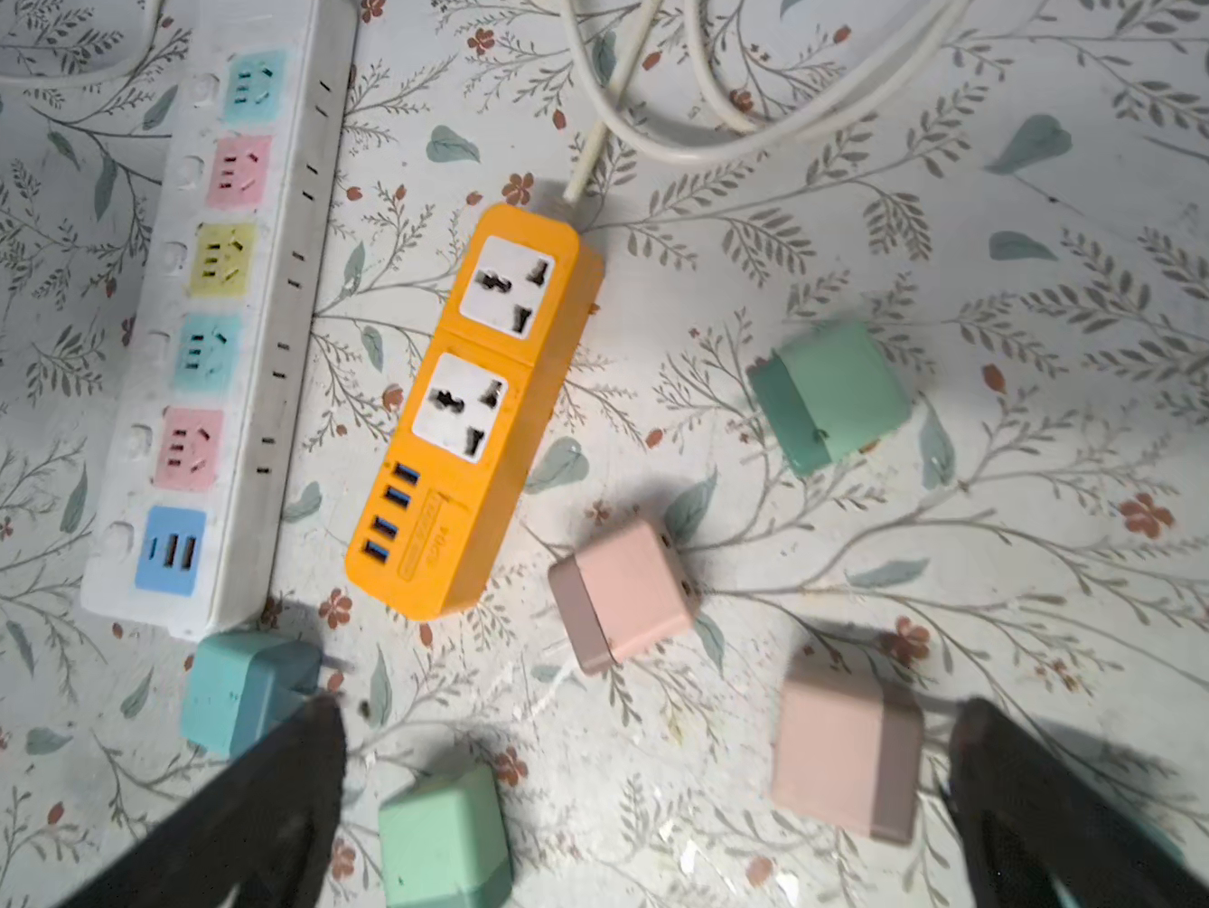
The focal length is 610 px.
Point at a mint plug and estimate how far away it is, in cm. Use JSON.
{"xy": [443, 856], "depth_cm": 22.4}
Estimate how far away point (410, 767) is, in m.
0.26
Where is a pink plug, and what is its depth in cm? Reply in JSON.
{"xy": [847, 762], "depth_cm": 19.7}
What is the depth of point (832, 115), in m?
0.25
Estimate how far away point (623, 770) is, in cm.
23.9
